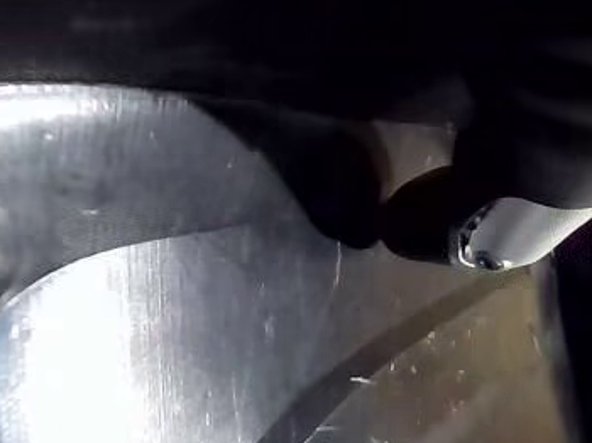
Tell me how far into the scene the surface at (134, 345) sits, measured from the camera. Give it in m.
0.082
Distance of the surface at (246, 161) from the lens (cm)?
8.9
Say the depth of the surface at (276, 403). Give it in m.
0.101
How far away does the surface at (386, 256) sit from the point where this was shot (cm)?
11.5
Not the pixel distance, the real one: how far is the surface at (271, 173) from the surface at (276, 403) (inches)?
1.8
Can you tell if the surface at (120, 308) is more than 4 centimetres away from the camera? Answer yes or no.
yes
